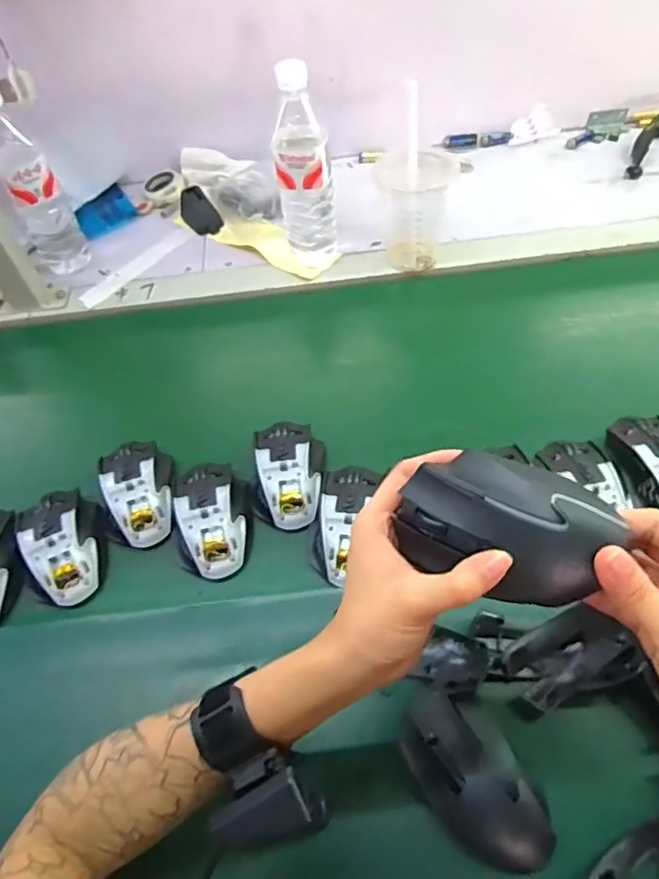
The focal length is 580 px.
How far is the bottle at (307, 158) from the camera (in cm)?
68.8
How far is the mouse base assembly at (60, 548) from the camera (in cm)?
55.2
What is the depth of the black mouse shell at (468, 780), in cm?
40.6
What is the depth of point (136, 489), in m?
0.564
